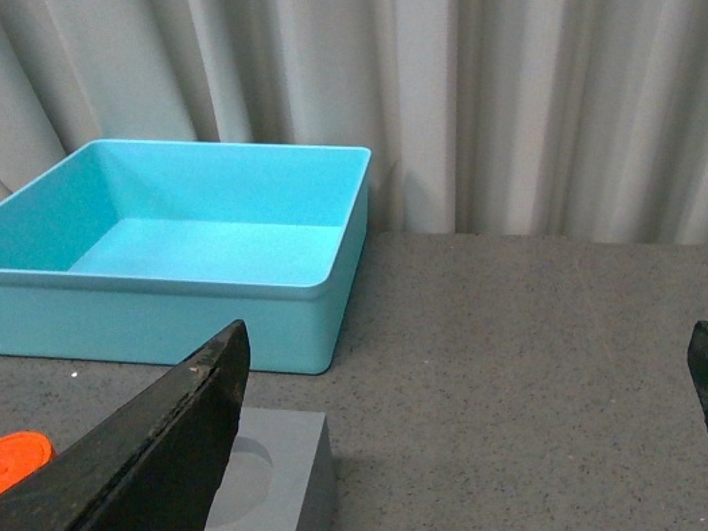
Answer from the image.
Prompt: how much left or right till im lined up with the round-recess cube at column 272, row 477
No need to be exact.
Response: 83 mm left

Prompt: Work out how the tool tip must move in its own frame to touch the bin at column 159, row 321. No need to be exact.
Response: 205 mm left, 207 mm down, 237 mm forward

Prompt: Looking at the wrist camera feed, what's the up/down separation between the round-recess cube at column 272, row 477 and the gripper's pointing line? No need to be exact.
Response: 192 mm down

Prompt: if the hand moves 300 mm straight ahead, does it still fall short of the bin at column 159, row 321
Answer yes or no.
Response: No

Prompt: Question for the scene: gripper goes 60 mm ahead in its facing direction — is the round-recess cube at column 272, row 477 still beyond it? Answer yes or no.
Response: Yes

